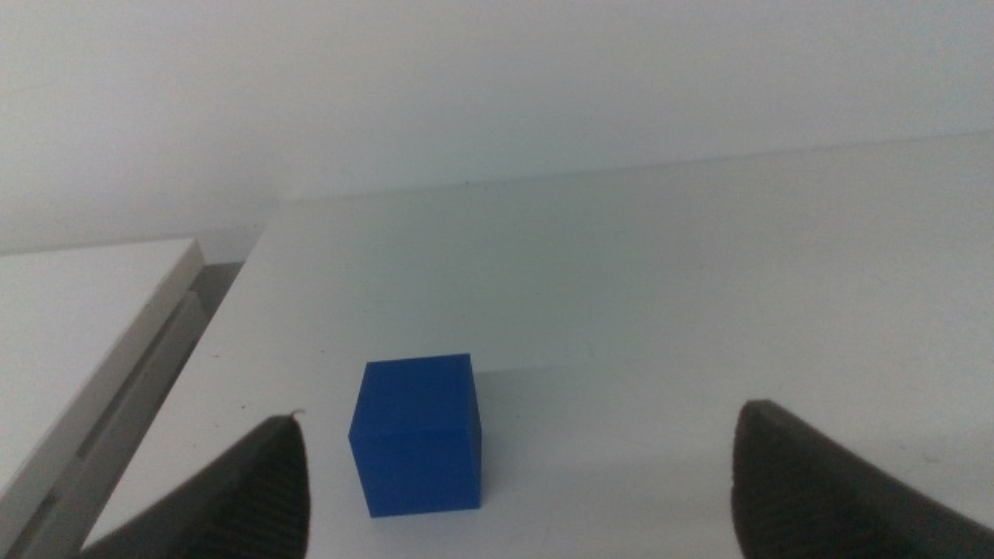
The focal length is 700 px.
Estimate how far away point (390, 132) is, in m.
0.599
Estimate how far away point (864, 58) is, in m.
0.572
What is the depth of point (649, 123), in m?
0.598
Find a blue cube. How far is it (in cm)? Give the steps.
Pixel: (415, 418)
Opposite edges: (408, 359), (422, 512)
Size in pixels = √((422 - 408)² + (512 - 359)²) = 154 px
Physical size ≈ 6.8 cm
Distance from the camera = focal length × physical size / size in pixels = 700 × 6.8 / 154 = 30.9 cm
